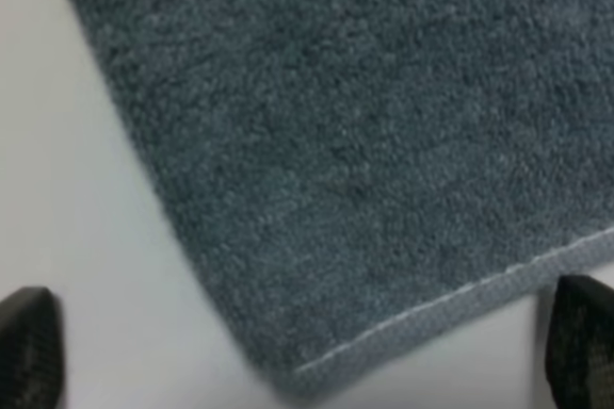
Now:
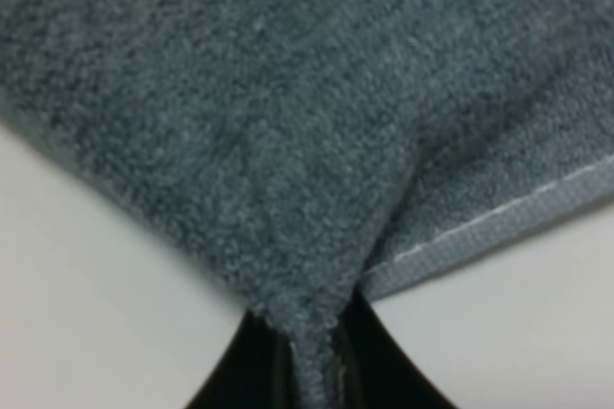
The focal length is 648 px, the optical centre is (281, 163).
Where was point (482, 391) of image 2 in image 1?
[509, 352]
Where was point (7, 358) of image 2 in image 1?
[57, 214]
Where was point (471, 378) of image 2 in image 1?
[503, 338]
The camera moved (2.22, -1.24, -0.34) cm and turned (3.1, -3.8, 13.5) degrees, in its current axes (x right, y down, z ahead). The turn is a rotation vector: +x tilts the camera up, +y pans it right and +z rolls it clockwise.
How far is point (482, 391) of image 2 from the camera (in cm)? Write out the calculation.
In image 1: (509, 352)
Lens distortion: small
Corrected for the turn = (509, 352) rotated by (-3.1, 3.8, -13.5) degrees = (606, 330)
Parallax in x = 606 - 482 = 124 px
Pixels from centre = 606 - 281 = 325 px
Depth = (focal length * move right - pixels from centre * move ahead) / parallax = (648 * 2.22 - 325 * (-0.34)) / 124 = (1438.56 - (-110.5)) / 124 = 1549.06 / 124 = 12.5 cm
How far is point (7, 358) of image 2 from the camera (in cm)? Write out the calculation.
In image 1: (57, 214)
Lens distortion: small
Corrected for the turn = (57, 214) rotated by (-3.1, 3.8, -13.5) degrees = (124, 293)
Parallax in x = 124 - 7 = 117 px
Pixels from centre = 124 - 281 = -157 px
Depth = (focal length * move right - pixels from centre * move ahead) / parallax = (648 * 2.22 - (-157) * (-0.34)) / 117 = (1438.56 - 53.38) / 117 = 1385.18 / 117 = 11.8 cm
